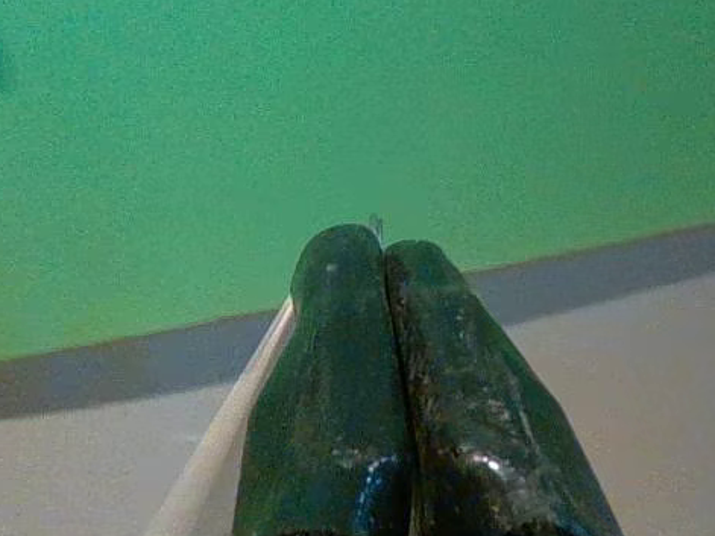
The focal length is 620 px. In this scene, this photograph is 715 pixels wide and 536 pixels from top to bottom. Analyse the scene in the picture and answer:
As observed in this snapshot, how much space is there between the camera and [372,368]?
0.07 m

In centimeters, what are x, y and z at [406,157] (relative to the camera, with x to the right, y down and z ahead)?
(2.2, -5.0, 27.7)

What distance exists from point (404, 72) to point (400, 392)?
0.21 metres

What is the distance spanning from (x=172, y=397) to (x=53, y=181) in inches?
5.56

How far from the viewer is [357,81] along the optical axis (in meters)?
0.26

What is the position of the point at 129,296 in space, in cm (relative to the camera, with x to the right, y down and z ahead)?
(-11.1, 1.4, 29.5)

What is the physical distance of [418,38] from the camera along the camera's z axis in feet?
0.82

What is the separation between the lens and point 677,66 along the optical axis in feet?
0.90

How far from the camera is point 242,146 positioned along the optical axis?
264 millimetres

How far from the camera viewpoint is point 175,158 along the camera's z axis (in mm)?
262

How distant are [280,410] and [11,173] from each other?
0.804ft

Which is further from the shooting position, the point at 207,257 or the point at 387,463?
the point at 207,257

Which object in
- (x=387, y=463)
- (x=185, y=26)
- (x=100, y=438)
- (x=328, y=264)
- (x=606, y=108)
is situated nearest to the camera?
(x=387, y=463)

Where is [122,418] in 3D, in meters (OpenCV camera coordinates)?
(-0.134, 0.085, 0.350)

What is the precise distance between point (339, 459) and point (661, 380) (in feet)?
1.28

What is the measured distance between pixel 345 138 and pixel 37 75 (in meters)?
0.13

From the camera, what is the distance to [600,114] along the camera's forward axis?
0.28m

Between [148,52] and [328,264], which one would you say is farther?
[148,52]

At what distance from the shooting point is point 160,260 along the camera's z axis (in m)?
0.29

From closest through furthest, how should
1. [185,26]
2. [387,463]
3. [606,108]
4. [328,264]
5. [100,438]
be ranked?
[387,463]
[328,264]
[185,26]
[606,108]
[100,438]

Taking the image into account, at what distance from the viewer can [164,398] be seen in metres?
0.34

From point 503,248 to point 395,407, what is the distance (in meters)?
0.26

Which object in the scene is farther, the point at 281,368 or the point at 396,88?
the point at 396,88
